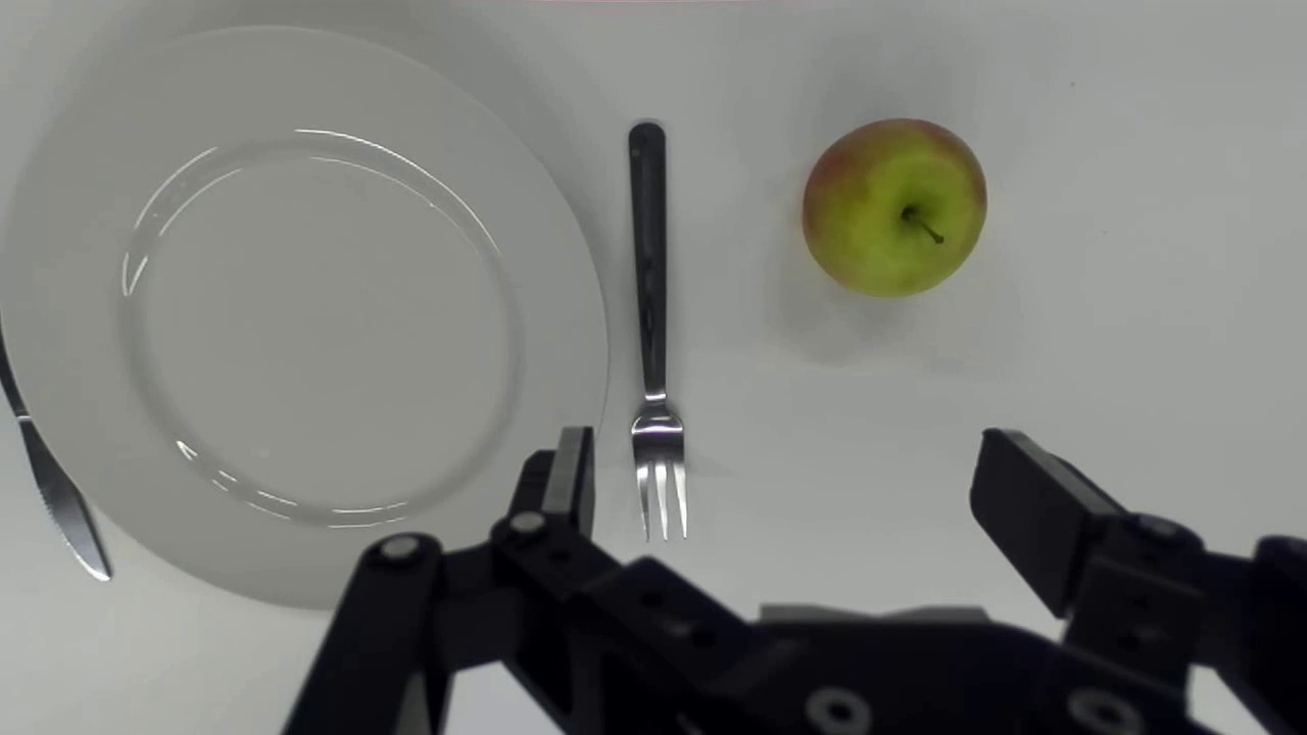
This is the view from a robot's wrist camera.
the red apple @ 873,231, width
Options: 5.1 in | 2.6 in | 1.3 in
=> 2.6 in
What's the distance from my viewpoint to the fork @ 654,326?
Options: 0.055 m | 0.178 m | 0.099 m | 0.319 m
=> 0.319 m
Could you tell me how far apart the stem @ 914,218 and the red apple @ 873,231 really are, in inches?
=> 0.6 in.
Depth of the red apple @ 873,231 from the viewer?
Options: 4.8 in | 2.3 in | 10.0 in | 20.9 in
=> 10.0 in
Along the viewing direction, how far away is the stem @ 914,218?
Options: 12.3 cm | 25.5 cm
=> 25.5 cm
